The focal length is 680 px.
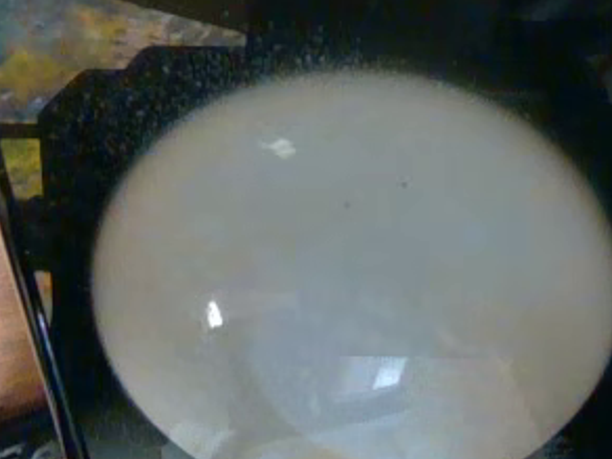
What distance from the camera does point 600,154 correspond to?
0.07 metres

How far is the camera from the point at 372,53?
66mm

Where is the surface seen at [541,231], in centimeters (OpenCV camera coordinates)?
(2.5, 0.0, 7.1)

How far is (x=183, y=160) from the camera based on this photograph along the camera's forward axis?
7.2cm

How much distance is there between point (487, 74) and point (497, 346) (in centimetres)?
3.1

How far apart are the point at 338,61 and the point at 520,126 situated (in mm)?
19

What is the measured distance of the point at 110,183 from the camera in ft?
0.24

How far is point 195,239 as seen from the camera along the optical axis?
2.95 inches

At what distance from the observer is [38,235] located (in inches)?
3.00

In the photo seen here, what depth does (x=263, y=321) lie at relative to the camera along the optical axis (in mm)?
79

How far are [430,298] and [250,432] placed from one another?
29 millimetres

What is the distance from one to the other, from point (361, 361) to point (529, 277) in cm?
2.2

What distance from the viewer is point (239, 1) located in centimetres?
6.5

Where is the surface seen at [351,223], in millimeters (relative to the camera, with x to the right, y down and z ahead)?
(5, -1, 73)

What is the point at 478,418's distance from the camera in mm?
82

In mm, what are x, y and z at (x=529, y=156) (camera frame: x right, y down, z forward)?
(23, -7, 68)

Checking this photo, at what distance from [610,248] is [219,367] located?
0.05m
